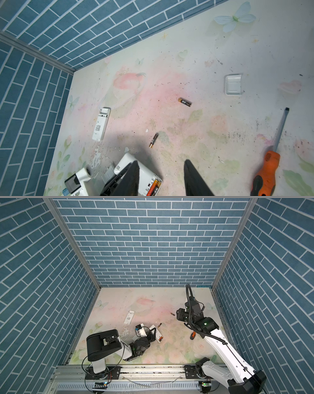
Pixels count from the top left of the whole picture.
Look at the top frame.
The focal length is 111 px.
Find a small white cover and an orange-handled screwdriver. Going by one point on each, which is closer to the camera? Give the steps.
Small white cover: at (233, 84), depth ≈ 30.6 cm
Orange-handled screwdriver: at (266, 169), depth ≈ 22.2 cm
Comparison: 22.2 < 30.6
Closer: orange-handled screwdriver
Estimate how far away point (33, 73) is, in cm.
60.7
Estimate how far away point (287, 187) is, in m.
0.217
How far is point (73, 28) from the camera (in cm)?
51.3
